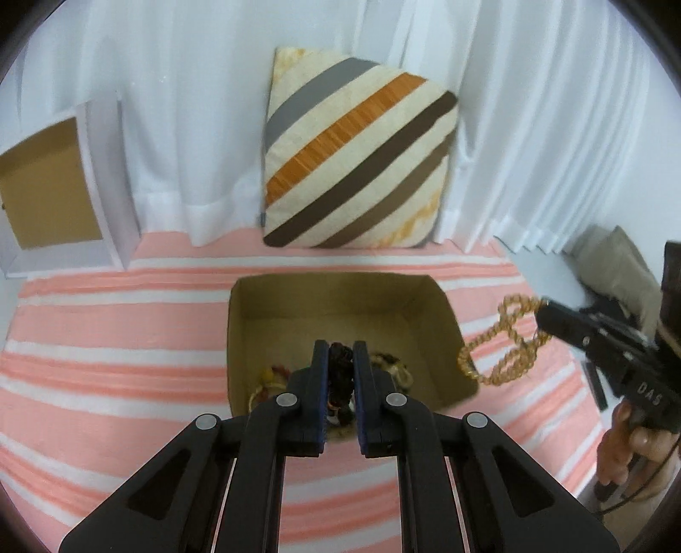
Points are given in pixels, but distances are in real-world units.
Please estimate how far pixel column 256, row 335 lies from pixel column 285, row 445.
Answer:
30.6 centimeters
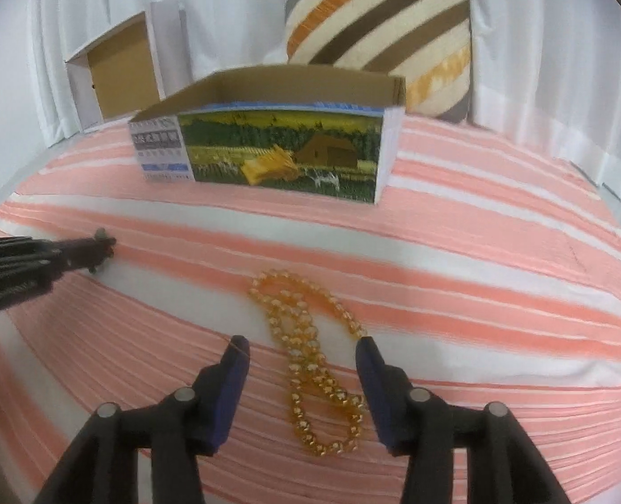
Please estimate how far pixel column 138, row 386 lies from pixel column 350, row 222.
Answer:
18.5 centimeters
